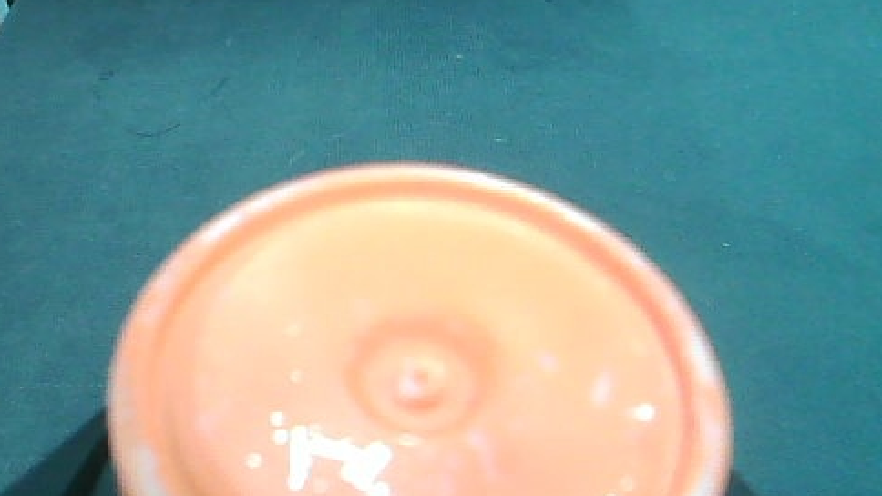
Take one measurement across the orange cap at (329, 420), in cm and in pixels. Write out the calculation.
True size ≈ 5.6 cm
Endpoints: (110, 420), (728, 420)
Apparent size = 728 - 110 = 618 px
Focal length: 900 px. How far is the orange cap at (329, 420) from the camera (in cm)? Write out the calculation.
Depth = focal length × true size / apparent size = 900 × 5.6 / 618 = 8.2 cm
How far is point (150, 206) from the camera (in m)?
0.623
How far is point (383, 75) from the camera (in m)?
0.741
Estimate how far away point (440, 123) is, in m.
0.689
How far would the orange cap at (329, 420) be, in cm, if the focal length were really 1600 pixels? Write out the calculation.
Depth = focal length × true size / apparent size = 1600 × 5.6 / 618 = 14.5 cm
